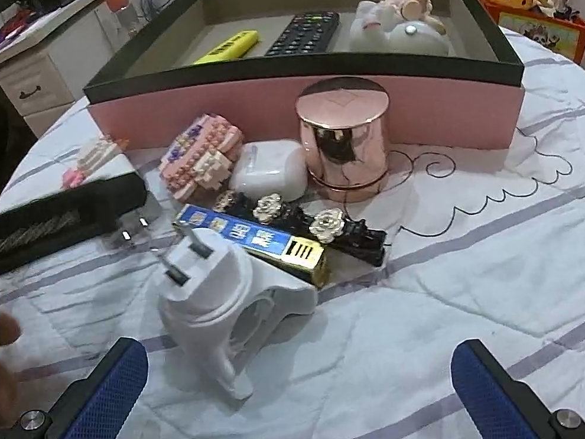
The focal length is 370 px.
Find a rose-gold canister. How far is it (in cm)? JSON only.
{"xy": [341, 113], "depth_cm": 16.1}
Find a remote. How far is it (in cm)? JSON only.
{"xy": [308, 33], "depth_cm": 27.6}
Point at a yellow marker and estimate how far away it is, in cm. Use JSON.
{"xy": [236, 46], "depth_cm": 28.5}
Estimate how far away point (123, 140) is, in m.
0.241
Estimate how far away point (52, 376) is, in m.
0.152
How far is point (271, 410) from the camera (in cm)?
13.4
